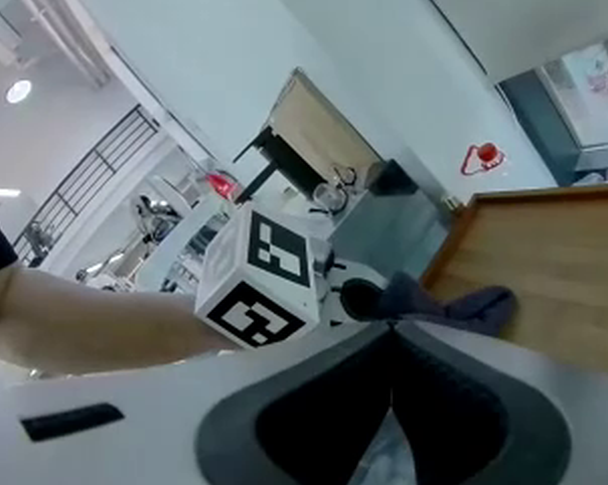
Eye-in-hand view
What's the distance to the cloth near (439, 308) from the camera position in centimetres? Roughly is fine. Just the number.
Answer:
27
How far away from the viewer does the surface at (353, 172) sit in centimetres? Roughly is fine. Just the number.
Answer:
53
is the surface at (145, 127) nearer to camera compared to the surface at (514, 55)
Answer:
nope
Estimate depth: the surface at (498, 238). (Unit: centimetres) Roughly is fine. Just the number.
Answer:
34
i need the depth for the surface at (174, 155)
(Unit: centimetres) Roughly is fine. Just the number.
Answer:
633
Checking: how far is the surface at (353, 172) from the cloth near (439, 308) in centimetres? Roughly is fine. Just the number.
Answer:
32
